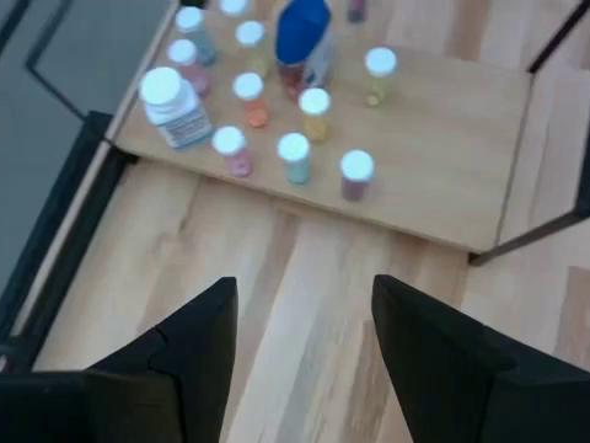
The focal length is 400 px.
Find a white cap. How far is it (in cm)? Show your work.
Location: (380, 57)
Opposite edges: (365, 62), (396, 62)
Size in the image = 396 − 365 = 31 px
Physical size ≈ 2.7 cm
Depth = focal length × physical size ÷ size in the image = 400 × 2.7 ÷ 31 = 34.8 cm
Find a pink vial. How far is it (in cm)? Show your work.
Location: (183, 51)
Opposite edges: (174, 41), (208, 88)
Size in the image = √((208 − 174)² + (88 − 41)²) = 58 px
Physical size ≈ 6.1 cm
Depth = focal length × physical size ÷ size in the image = 400 × 6.1 ÷ 58 = 42.1 cm
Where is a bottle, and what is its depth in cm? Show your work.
Location: (175, 111)
Opposite edges: (153, 69), (191, 145)
Size in the image = √((191 − 153)² + (145 − 69)²) = 85 px
Physical size ≈ 8.4 cm
Depth = focal length × physical size ÷ size in the image = 400 × 8.4 ÷ 85 = 39.5 cm
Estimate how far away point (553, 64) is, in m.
0.45
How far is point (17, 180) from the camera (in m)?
1.49
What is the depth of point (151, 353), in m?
0.06
